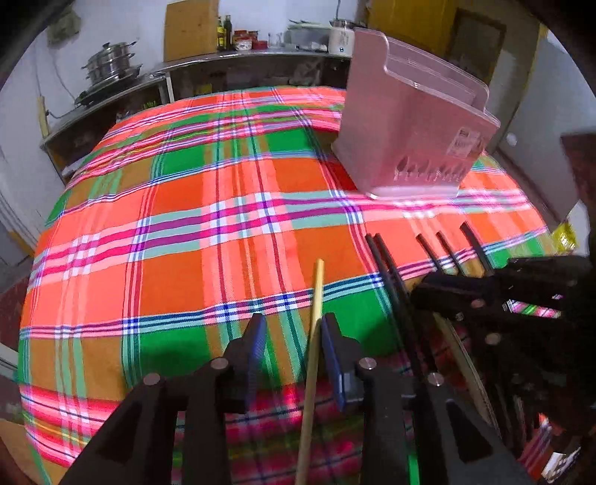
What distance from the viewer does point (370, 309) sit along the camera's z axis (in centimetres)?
13.5

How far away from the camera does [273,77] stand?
111.0 centimetres

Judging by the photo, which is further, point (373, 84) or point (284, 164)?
point (284, 164)

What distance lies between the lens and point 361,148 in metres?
0.18

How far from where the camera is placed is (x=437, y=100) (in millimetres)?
108

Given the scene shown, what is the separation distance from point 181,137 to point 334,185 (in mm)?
189

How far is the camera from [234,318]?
124 millimetres

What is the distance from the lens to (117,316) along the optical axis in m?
0.11

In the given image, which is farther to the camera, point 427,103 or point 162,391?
point 427,103

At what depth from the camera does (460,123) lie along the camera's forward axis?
126 millimetres

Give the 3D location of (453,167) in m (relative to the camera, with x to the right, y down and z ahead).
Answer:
(0.161, -0.095, 0.179)

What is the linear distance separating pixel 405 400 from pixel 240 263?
0.12 m

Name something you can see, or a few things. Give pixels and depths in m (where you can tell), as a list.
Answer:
- metal counter [248, 53]
- pale bamboo chopstick [315, 335]: 0.123 m

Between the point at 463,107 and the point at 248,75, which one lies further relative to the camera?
the point at 248,75

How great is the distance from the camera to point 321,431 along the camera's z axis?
3.77 inches

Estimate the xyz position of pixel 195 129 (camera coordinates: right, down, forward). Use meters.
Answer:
(-0.122, -0.161, 0.228)

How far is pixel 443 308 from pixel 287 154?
0.19 m

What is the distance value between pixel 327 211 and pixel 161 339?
5.73 inches
